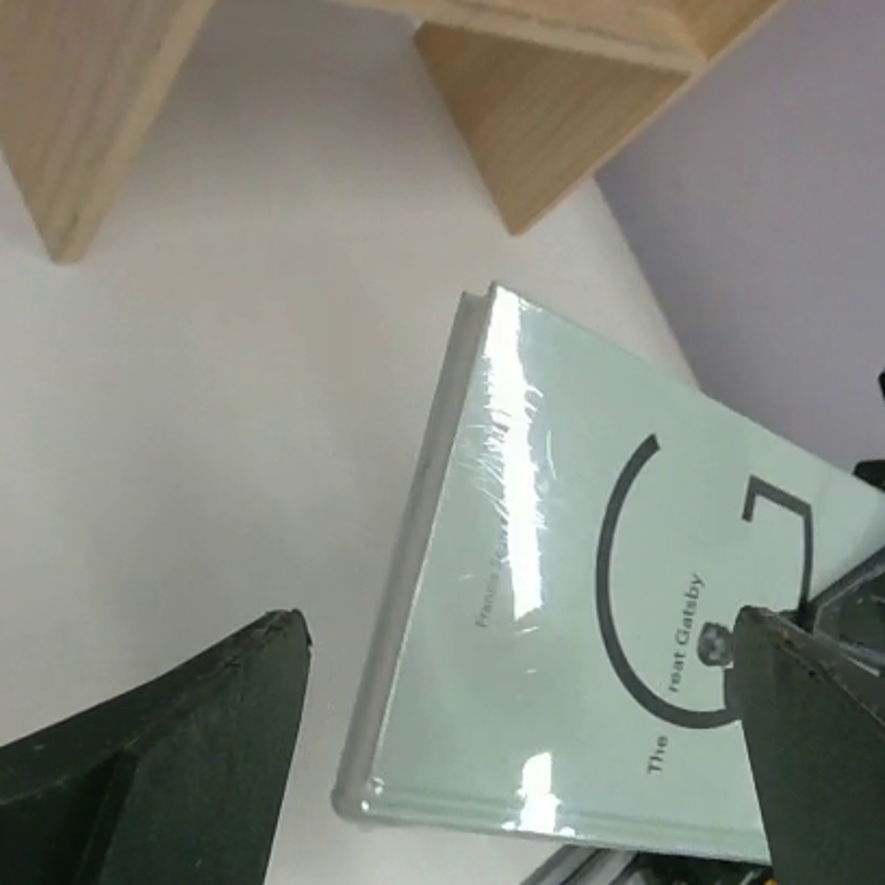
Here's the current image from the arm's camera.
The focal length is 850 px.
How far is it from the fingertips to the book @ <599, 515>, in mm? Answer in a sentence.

Measured from the fingertips, the book @ <599, 515> is 109 millimeters away.

